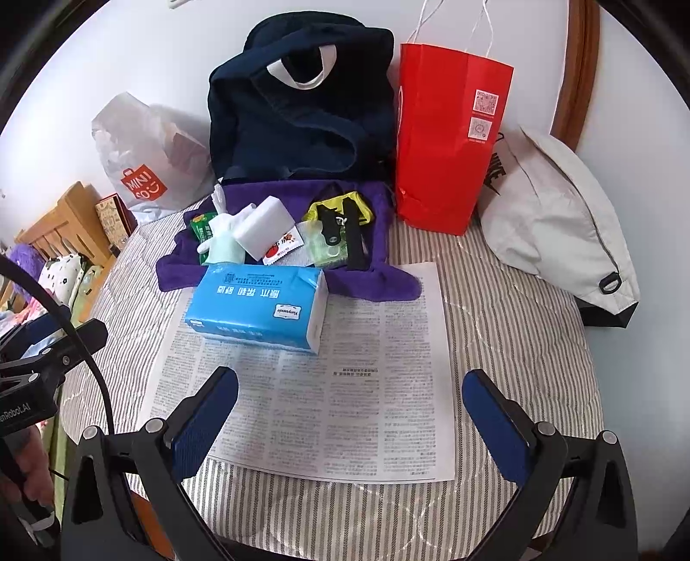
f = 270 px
Input: Along the viewing direction, how far away is the spot at (x=244, y=379)? Use cm. Leave out the unit.
Output: 27.7
Input: What's the depth of the spot at (x=478, y=150) in this frame? Use cm. Leave out the unit.
Output: 26.6
Input: How much distance separates the camera from the spot at (x=258, y=203)? Use cm. Leave out the unit.
Output: 45.4
